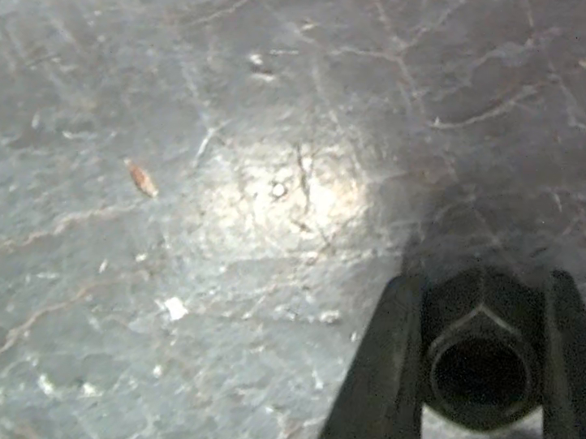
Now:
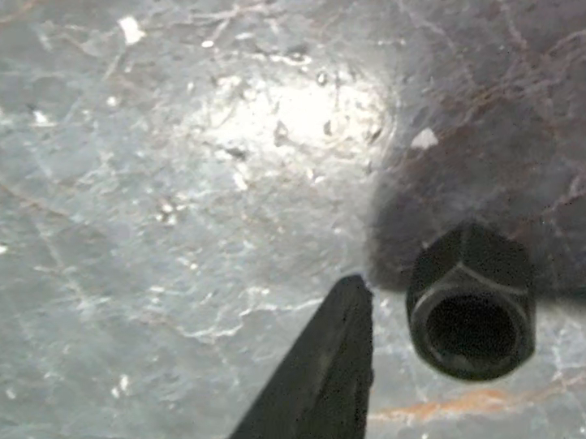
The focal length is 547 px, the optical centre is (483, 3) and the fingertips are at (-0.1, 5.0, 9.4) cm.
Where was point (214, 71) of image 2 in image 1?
[254, 338]
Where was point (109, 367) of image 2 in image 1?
out of view
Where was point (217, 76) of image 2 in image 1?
[256, 342]
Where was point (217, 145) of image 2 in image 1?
[257, 401]
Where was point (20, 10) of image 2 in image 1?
[71, 298]
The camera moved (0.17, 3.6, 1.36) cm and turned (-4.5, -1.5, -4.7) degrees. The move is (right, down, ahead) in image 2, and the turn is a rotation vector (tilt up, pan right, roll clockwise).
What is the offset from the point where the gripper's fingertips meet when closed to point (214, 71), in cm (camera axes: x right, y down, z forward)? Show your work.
Same point in image 1: (254, 338)
Lens distortion: small, but non-square pixels can throw off triangulation
Estimated depth ≈ 9.3 cm
Right of the camera = (x - centre x) · depth / focal length = (214 - 483) · 9.3 / 547 = -4.6 cm
Down from the camera = (y - centre y) · depth / focal length = (71 - 3) · 9.3 / 547 = 1.2 cm
Offset = (right, down, depth) - fingertips = (-4.6, 1.2, 9.3) - (-0.1, 5.0, 9.4) = (-4.5, -3.8, -0.1) cm
Would the fingertips close on that exact spot? no
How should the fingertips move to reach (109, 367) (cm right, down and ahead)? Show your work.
Same point in image 1: out of view, so can't triangulate
Estimated depth ≈ 11.7 cm
Right of the camera ≈ -8.0 cm
Down from the camera ≈ 7.3 cm
Offset = (right, down, depth) - fingertips = (-8.0, 7.3, 11.7) - (-0.1, 5.0, 9.4) = (-7.9, 2.3, 2.3) cm
Would the fingertips close on that exact spot? no
